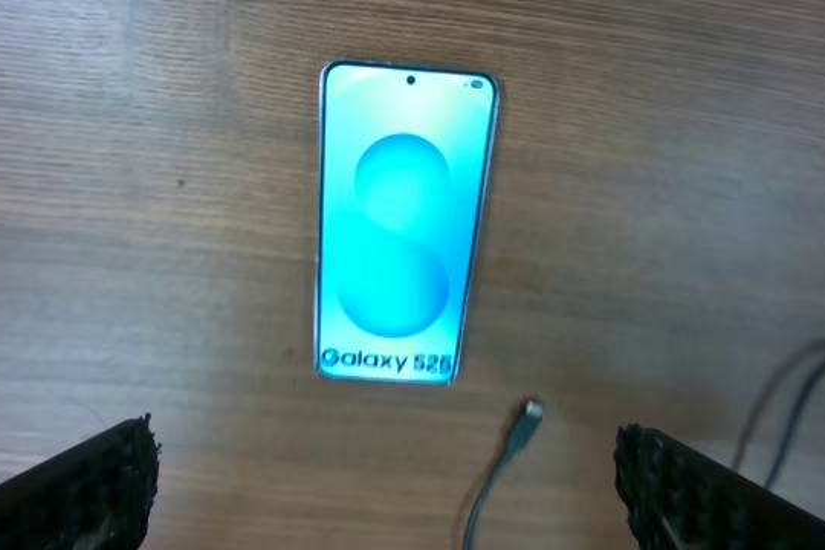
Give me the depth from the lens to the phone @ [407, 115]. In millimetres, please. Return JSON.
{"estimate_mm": 198}

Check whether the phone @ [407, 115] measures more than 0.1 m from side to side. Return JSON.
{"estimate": false}

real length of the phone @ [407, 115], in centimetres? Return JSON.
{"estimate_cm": 14.4}

